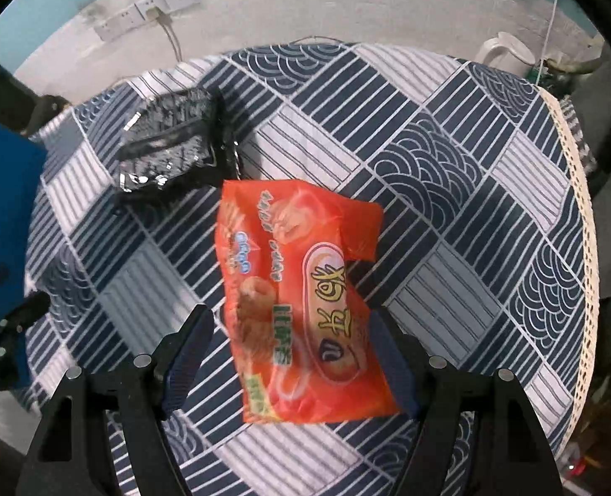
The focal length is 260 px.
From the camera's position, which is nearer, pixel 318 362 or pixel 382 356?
pixel 382 356

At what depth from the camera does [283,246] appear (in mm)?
135

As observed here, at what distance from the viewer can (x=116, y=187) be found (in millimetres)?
149

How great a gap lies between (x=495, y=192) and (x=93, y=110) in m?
0.38

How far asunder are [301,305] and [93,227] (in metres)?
0.19

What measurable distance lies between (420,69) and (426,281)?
170 millimetres

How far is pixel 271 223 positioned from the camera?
0.454 ft

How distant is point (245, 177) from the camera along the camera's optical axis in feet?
0.56

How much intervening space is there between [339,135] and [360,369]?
0.493 feet

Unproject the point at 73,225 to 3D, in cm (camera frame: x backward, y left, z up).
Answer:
(-16.6, 21.4, 2.0)

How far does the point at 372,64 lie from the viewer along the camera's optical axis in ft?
0.53

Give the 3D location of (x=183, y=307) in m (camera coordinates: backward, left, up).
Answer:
(-0.162, 0.084, -0.041)

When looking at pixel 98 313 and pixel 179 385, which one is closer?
pixel 179 385

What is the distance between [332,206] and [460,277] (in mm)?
104

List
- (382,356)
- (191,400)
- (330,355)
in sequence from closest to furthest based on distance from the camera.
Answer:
(382,356)
(330,355)
(191,400)

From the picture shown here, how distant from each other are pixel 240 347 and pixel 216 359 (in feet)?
0.12

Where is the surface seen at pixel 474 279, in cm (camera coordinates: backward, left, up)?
(-15.1, -11.8, -2.2)

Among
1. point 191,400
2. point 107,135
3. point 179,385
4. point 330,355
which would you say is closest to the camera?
point 179,385

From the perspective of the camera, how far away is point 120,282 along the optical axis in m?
0.16

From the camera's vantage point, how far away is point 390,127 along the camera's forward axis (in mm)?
167

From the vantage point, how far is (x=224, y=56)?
0.544 feet

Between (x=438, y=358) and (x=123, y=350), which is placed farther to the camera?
(x=123, y=350)

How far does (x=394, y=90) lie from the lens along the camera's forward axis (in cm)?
16.6
